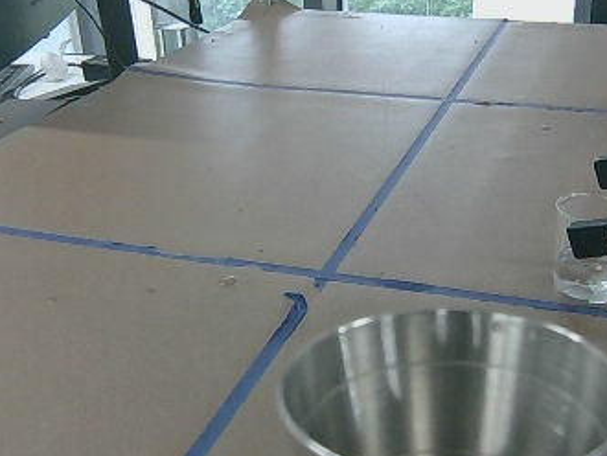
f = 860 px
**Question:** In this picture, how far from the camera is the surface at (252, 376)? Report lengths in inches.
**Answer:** 19 inches.

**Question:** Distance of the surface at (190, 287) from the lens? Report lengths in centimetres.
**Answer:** 59 centimetres.

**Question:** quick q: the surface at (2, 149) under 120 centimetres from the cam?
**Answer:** Yes.

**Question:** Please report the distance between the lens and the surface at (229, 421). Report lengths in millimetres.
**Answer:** 456 millimetres.

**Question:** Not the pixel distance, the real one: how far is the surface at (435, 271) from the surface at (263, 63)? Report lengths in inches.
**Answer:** 22 inches.

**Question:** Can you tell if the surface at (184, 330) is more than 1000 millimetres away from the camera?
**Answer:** No.

